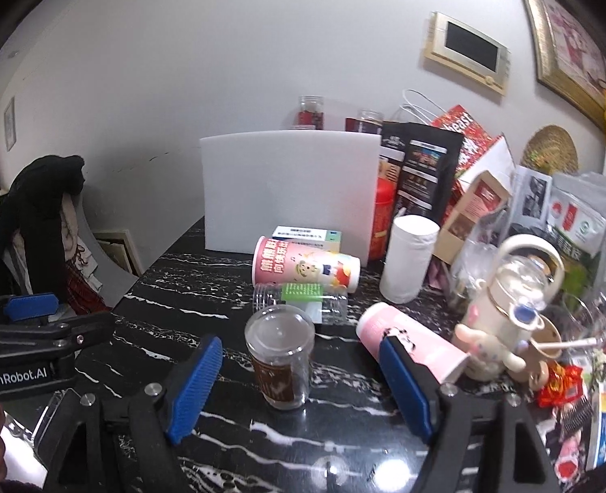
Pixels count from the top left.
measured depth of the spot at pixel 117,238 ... 88.6 centimetres
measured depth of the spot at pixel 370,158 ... 37.6 centimetres
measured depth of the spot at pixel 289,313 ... 21.8 centimetres
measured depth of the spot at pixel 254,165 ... 44.0 centimetres
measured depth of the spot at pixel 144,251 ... 90.3 centimetres
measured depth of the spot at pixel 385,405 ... 24.0 centimetres
